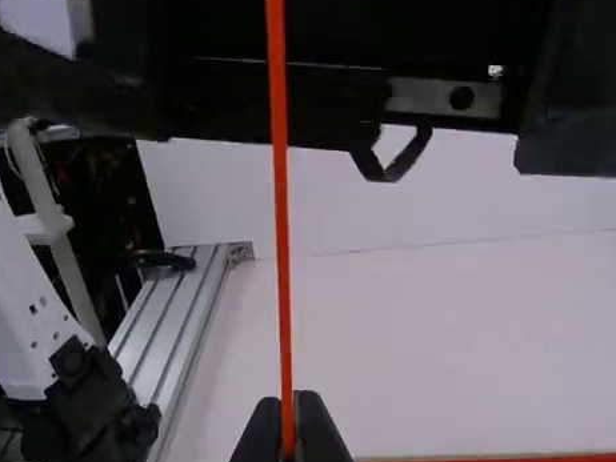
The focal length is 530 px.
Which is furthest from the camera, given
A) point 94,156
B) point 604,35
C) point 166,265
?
point 94,156

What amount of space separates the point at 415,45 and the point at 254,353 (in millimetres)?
624

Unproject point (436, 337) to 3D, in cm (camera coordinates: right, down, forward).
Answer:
(16.7, 14.0, 69.0)

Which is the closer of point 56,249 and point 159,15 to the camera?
point 159,15

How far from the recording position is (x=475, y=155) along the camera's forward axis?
0.816 meters

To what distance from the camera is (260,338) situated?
2.389 feet

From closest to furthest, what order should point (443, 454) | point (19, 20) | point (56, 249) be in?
point (19, 20) → point (443, 454) → point (56, 249)

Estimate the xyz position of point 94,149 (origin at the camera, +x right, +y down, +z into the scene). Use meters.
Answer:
(-0.757, -0.287, 1.814)

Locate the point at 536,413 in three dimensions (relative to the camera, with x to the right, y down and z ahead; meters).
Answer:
(0.243, 0.195, 0.563)

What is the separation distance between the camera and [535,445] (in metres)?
0.527

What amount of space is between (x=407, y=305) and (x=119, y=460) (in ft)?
1.423

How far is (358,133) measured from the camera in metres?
0.125

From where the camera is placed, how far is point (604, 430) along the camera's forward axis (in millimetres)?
536

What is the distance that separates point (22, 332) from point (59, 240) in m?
0.860

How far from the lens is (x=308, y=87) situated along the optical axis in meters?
0.121

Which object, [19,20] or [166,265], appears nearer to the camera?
[19,20]

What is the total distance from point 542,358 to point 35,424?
547 mm

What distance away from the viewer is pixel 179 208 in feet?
2.898

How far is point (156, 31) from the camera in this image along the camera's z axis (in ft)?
0.367

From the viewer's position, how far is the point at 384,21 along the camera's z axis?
0.391ft

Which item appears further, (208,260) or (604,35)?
(208,260)

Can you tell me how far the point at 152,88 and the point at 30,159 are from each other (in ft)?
3.607

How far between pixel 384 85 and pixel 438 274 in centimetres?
72.5
